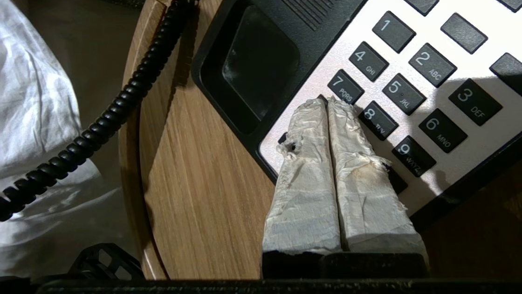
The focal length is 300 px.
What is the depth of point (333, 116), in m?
0.11
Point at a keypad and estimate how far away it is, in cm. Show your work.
Location: (431, 64)
Opposite edges: (417, 51), (447, 78)
Span in the image = sqrt((447 - 417)^2 + (78 - 51)^2) = 40 px
Real span ≈ 1.5 cm
Distance = focal length * real span / span in the image = 300 * 1.5 / 40 = 11.2 cm
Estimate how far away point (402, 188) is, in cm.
12.5
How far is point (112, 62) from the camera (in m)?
0.42
